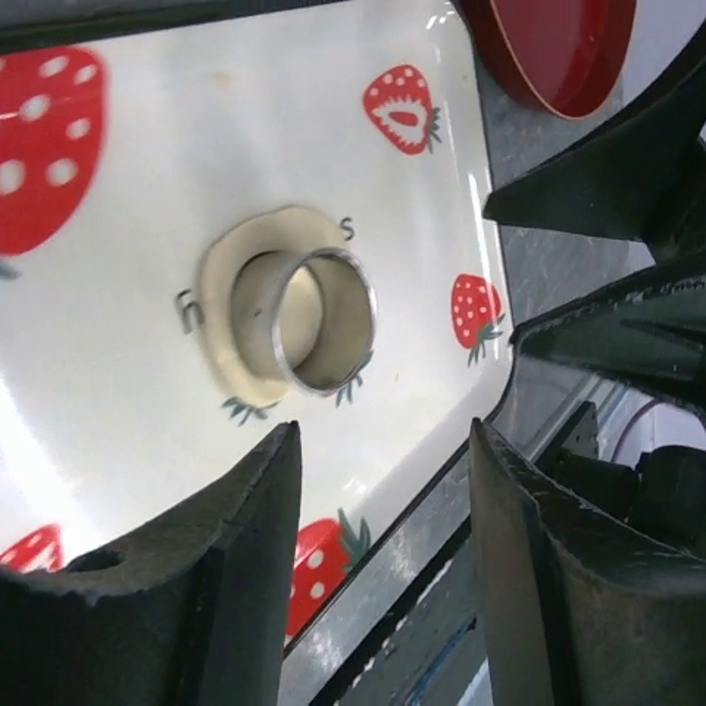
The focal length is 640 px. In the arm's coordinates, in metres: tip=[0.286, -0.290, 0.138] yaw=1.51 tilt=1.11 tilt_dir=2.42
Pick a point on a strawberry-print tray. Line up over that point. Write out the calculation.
Strawberry-print tray: at (5, 191)
Going straight down, the gripper lands at: (113, 386)
Error right in the image ≈ -0.033 m
Error up in the image ≈ 0.064 m
Image right, in the arm's axes = (cos(yaw), sin(yaw)) = (cos(1.51), sin(1.51)) = (0.061, 0.998)
Image up, in the arm's axes = (-sin(yaw), cos(yaw)) = (-0.998, 0.061)
Move = error right × image right + error up × image up = -0.033 × (0.061, 0.998) + 0.064 × (-0.998, 0.061) = (-0.066, -0.029) m
Target = tip + move = (0.286, -0.290) + (-0.066, -0.029) = (0.220, -0.319) m
Distance to move = √((-0.066)² + (-0.029)²) = 0.072 m
Lined up already (within 0.02 m)? 0.072 ≥ 0.02, so no
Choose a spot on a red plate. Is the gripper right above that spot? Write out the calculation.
Red plate: at (550, 43)
Going straight down, the gripper lands at: (113, 386)
Error right in the image ≈ 0.341 m
Error up in the image ≈ 0.217 m
Image right, in the arm's axes = (cos(yaw), sin(yaw)) = (cos(1.51), sin(1.51)) = (0.061, 0.998)
Image up, in the arm's axes = (-sin(yaw), cos(yaw)) = (-0.998, 0.061)
Move = error right × image right + error up × image up = 0.341 × (0.061, 0.998) + 0.217 × (-0.998, 0.061) = (-0.196, 0.354) m
Target = tip + move = (0.286, -0.290) + (-0.196, 0.354) = (0.090, 0.064) m
Distance to move = √((-0.196)² + 0.354²) = 0.405 m
Lined up (within 0.02 m)? 0.405 ≥ 0.02, so no
